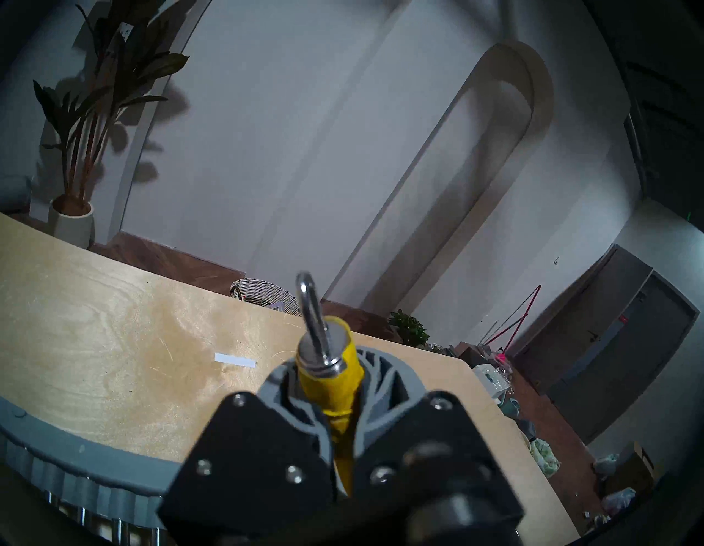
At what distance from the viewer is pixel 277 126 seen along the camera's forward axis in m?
1.364

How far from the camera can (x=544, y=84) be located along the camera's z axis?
149.7 cm

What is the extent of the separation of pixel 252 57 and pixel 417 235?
153.1 cm

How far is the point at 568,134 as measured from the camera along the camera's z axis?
1.690m

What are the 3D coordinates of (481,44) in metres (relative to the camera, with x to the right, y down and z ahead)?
(0.734, -1.233, 1.220)

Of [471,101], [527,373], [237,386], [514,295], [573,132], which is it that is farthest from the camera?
[527,373]

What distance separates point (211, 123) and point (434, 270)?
179.9 centimetres

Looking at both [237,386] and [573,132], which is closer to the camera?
[237,386]

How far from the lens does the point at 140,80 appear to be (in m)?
0.870

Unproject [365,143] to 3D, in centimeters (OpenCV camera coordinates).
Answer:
(10.3, -67.0, 137.1)

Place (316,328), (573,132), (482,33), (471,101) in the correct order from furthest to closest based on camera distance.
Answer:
1. (573,132)
2. (471,101)
3. (482,33)
4. (316,328)

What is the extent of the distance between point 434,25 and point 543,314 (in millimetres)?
3626

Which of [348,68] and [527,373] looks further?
[527,373]

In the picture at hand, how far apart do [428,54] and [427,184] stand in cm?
80.8

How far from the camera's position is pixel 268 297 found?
1242 mm

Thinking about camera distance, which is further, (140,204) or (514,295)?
(514,295)

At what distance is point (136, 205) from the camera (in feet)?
4.444

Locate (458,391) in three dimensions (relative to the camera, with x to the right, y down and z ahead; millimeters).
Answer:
(211, 226, 479)

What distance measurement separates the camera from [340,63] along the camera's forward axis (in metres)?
1.274

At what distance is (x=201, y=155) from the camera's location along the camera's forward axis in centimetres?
133.1

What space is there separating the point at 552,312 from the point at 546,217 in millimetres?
2028

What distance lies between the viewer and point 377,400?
80 mm

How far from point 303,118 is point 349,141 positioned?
11.38 inches
